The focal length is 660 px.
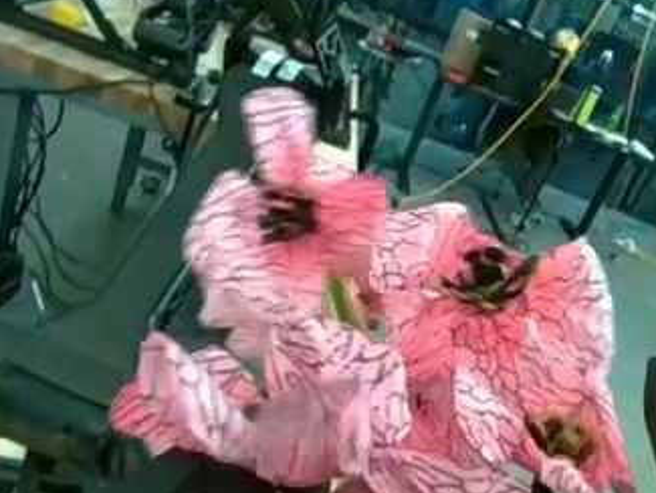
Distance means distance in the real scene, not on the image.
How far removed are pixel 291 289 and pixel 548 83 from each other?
380.3cm

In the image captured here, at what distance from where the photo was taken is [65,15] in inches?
59.82

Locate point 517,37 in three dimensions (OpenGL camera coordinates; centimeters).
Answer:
(103.3, 113.8, -350.6)

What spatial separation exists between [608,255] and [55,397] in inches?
170.65

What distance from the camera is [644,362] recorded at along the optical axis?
9.842ft

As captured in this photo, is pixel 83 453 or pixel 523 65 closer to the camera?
pixel 83 453

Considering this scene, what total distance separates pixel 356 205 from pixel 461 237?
0.058ft

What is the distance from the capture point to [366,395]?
0.09 m

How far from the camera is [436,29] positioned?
4023 millimetres

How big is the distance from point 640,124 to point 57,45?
156.85 inches

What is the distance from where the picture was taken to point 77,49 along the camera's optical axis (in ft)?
4.65

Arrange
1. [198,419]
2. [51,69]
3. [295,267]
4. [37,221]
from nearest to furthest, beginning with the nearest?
[198,419], [295,267], [51,69], [37,221]

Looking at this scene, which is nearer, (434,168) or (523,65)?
(523,65)

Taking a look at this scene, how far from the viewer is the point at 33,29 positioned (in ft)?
4.72

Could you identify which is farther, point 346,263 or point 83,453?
point 83,453

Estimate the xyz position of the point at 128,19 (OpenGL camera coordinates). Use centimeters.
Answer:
(-44.0, 51.2, -161.3)

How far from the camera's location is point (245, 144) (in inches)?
18.23

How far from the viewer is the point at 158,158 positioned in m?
2.71

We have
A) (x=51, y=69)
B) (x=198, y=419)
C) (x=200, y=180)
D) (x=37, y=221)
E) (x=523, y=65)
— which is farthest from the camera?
(x=523, y=65)

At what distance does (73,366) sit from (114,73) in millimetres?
1073

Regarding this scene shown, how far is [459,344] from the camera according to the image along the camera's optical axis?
3.72 inches

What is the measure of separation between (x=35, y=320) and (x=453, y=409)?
1.60 metres

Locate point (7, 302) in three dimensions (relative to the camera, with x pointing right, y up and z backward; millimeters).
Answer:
(-694, -126, -1587)
